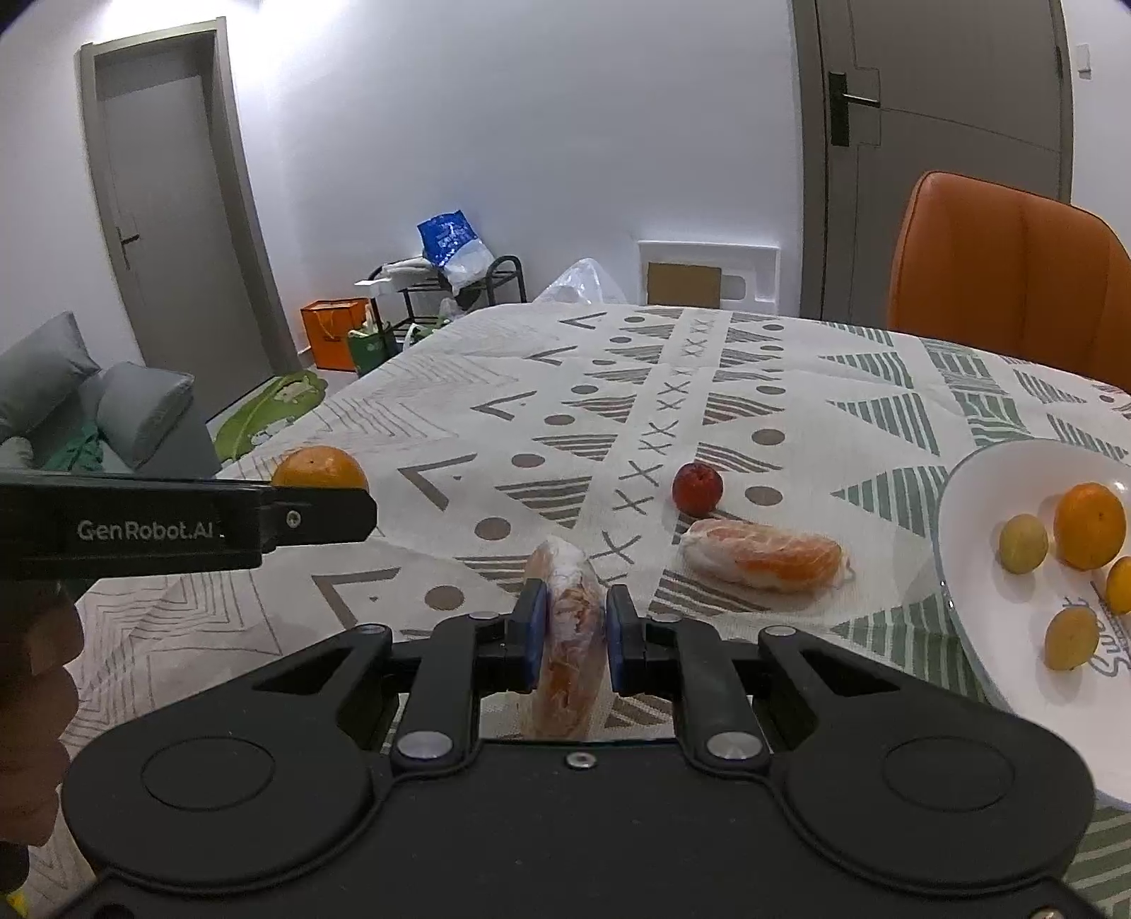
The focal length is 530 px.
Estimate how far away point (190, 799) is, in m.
0.037
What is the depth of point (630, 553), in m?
0.232
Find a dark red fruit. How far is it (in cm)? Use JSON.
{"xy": [696, 488], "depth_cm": 23.8}
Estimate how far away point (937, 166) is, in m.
1.069
